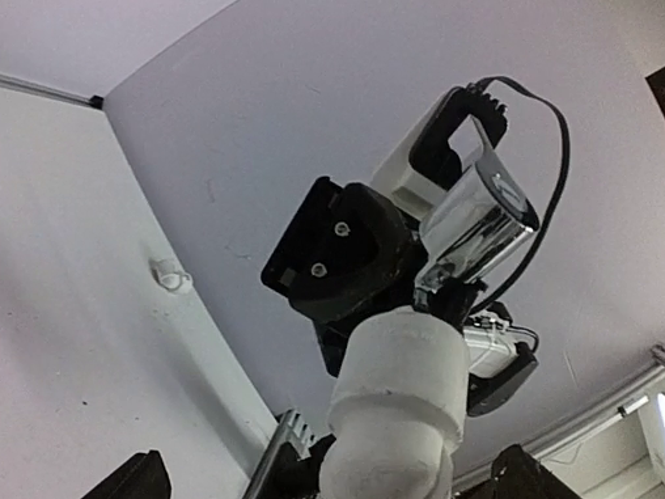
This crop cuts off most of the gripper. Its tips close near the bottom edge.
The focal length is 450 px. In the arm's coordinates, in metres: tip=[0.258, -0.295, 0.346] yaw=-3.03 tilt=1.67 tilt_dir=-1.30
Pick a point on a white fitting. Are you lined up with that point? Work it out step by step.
White fitting: at (397, 410)
Going straight down, the gripper lands: below the picture
Error right in the picture ≈ 0.002 m
Error up in the picture ≈ 0.017 m
Picture right, in the arm's axes = (cos(yaw), sin(yaw)) = (cos(-3.03), sin(-3.03)) = (-0.994, -0.111)
Picture up, in the arm's axes = (-sin(yaw), cos(yaw)) = (0.111, -0.994)
Move = error right × picture right + error up × picture up = 0.002 × (-0.994, -0.111) + 0.017 × (0.111, -0.994) = (0.000, -0.017) m
New position = tip + move = (0.258, -0.295) + (0.000, -0.017) = (0.258, -0.312) m
Distance to move = √(0.000² + (-0.017)²) = 0.017 m
Lined up (within 0.02 m)? 0.017 < 0.02, so yes
